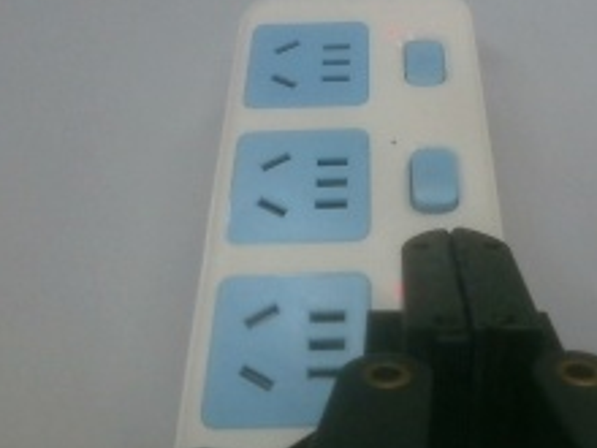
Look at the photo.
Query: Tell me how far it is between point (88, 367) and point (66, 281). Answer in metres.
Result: 0.028 metres
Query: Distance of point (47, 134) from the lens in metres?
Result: 0.208 metres
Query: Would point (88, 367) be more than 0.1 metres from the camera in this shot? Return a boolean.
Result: true
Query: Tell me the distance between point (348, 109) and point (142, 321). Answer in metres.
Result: 0.080 metres
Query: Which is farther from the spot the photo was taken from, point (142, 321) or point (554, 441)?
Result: point (142, 321)
